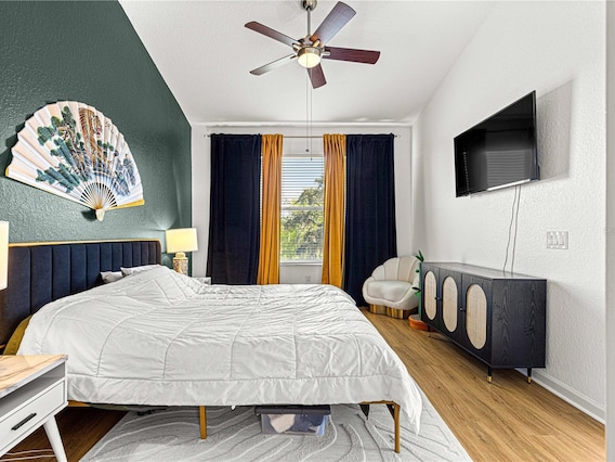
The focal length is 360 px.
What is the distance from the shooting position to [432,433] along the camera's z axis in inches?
75.8

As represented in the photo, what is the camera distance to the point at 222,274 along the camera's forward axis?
515cm

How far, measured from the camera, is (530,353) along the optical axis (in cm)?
251

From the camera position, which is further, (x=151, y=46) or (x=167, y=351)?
(x=151, y=46)

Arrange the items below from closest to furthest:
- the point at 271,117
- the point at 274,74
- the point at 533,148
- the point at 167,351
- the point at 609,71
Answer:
the point at 609,71 < the point at 167,351 < the point at 533,148 < the point at 274,74 < the point at 271,117

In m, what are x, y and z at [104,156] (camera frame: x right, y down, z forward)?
(-1.49, -0.54, 2.63)

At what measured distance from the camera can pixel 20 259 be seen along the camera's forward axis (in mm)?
1782

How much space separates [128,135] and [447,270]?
3.00m

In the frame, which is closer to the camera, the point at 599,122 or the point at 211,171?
the point at 599,122

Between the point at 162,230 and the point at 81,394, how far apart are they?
2.46 m

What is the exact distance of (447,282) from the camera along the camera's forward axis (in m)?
3.20

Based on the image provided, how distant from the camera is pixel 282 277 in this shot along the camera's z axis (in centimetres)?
537

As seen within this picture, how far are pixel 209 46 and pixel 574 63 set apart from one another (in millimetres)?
2897

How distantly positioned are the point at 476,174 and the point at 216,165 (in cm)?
341

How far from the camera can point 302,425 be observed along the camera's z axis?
1824 mm

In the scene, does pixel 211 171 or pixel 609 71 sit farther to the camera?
pixel 211 171

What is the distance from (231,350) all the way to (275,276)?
3.42 metres

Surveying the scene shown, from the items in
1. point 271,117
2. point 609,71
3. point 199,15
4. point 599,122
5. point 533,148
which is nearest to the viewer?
point 609,71

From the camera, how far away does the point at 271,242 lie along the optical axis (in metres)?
5.17

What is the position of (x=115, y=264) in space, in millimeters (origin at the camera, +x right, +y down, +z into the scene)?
(-1465, 251, 2728)

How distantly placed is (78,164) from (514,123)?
302cm

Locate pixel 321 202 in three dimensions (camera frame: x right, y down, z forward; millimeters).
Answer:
(198, -429, 5447)

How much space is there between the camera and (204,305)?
8.49ft
